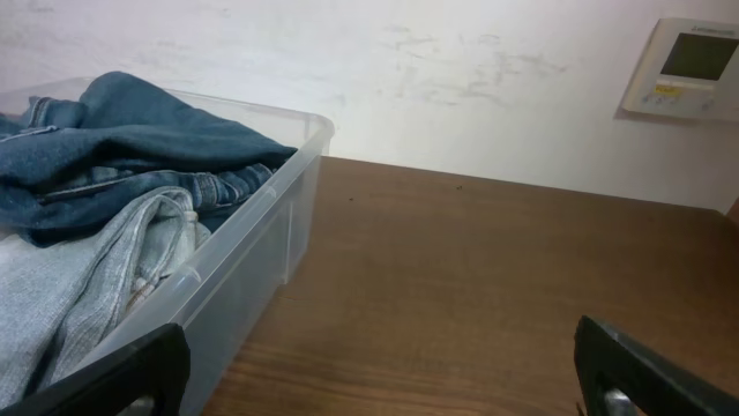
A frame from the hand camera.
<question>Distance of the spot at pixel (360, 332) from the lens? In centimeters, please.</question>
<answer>32 cm.</answer>
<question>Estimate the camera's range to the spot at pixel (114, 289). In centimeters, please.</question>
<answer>17 cm.</answer>
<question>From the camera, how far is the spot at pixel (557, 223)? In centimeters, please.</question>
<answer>52 cm.</answer>
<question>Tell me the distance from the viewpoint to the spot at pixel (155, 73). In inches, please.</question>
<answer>23 in.</answer>
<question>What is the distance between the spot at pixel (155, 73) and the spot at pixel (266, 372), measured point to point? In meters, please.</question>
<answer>0.52 m.</answer>
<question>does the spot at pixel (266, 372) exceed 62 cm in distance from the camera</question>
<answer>No.</answer>
